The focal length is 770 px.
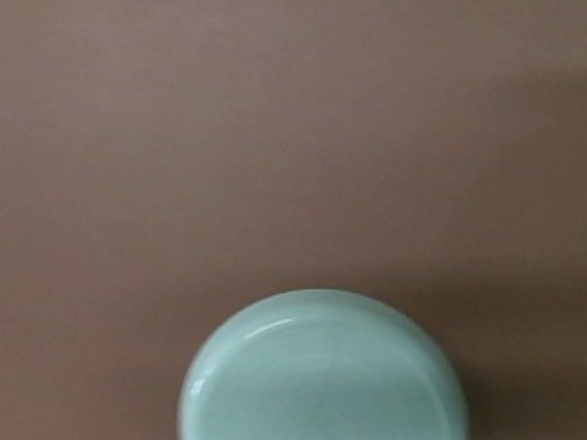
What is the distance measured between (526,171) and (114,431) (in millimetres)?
310

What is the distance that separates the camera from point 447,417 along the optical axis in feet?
1.603

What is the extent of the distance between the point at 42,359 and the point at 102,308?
0.182ft

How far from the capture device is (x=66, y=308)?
499 mm

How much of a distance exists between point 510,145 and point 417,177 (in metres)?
0.058

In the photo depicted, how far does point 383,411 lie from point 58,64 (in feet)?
0.980

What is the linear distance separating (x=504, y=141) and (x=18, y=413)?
360 mm

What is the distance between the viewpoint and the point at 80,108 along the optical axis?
48.4 centimetres

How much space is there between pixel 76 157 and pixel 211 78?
102 mm

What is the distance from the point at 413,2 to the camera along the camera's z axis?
47.7 centimetres

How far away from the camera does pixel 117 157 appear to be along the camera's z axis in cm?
48.7

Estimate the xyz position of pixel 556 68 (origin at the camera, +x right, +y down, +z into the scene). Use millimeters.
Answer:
(155, -91, 482)

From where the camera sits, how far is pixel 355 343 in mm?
481

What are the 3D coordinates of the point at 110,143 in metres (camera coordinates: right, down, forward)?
(-0.119, -0.049, 0.486)

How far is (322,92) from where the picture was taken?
1.585 feet

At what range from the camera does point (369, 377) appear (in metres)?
0.484

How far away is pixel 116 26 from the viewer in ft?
1.567

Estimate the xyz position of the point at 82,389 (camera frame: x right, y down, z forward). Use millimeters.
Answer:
(-141, 114, 505)
